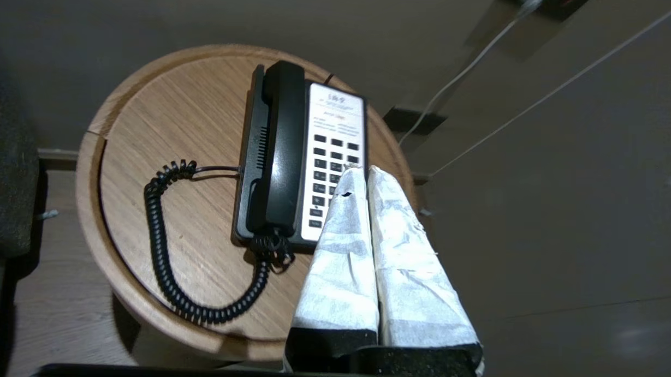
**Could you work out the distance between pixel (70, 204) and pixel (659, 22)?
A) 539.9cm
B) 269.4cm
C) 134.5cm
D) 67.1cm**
C)

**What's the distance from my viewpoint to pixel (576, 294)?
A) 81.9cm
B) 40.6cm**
A)

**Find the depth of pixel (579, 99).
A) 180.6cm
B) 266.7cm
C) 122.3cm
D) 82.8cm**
D)

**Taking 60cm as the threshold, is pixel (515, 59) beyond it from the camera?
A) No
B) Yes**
B)

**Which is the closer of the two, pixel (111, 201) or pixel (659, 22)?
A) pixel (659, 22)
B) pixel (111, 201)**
B)

